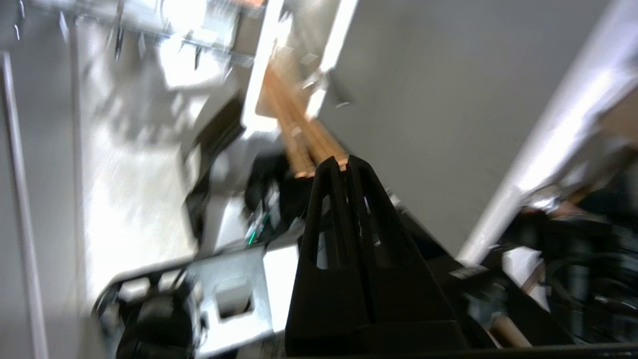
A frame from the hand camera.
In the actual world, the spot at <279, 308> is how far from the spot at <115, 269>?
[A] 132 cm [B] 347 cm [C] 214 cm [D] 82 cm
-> D
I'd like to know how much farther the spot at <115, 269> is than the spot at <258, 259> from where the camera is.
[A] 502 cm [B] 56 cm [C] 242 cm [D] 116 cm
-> B
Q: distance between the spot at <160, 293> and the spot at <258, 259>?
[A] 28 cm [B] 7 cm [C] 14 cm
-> C
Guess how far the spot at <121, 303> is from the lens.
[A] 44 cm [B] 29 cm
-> A
